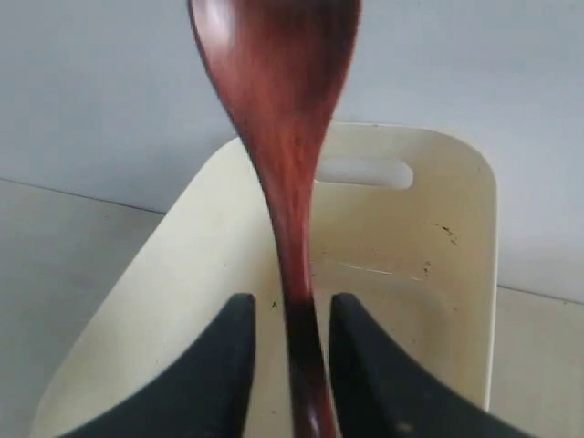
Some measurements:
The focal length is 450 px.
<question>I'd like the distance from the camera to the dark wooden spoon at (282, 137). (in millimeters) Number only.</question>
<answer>98</answer>
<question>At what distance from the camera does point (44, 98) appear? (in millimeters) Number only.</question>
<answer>436</answer>
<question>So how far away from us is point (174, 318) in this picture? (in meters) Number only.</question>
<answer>0.27</answer>
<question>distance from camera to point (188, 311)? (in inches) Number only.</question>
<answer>11</answer>
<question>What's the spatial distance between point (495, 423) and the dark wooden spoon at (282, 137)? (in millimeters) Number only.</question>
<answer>65</answer>
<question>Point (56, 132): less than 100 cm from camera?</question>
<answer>yes</answer>
